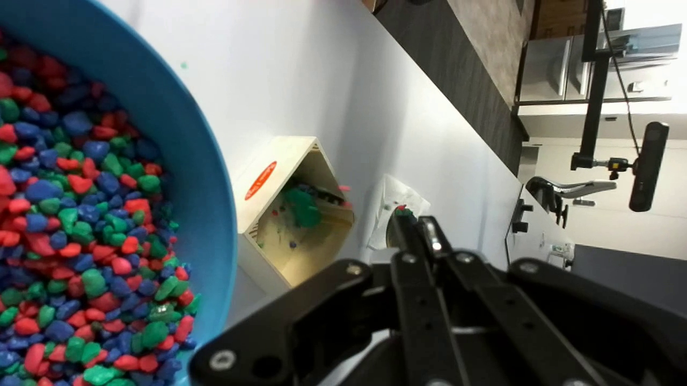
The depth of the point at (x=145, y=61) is 13 centimetres.
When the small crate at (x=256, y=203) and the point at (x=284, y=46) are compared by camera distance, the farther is the point at (x=284, y=46).
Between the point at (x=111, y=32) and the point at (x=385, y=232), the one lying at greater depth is the point at (x=385, y=232).
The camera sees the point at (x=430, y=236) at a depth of 15 centimetres.
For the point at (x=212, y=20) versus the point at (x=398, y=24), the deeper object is the point at (x=398, y=24).
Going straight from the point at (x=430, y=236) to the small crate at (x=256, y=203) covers 25 centimetres.
